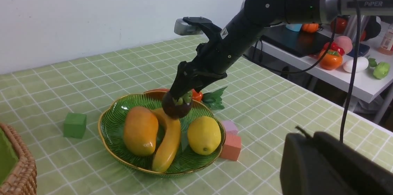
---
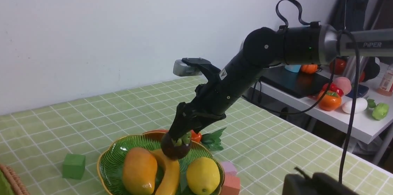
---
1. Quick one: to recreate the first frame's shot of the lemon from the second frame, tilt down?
yes
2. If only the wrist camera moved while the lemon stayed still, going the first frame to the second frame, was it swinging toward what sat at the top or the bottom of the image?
the top
